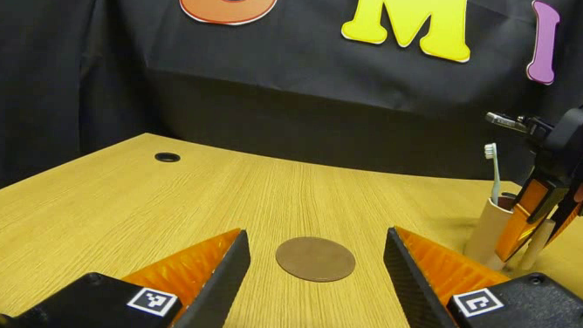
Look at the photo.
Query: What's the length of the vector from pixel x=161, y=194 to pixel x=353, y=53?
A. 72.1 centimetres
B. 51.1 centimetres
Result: B
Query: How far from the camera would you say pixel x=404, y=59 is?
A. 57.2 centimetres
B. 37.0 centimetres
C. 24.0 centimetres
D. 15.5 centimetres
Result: A
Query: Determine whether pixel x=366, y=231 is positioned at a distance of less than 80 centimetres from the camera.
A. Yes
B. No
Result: A
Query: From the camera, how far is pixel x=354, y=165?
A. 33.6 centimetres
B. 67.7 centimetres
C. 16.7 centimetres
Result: B
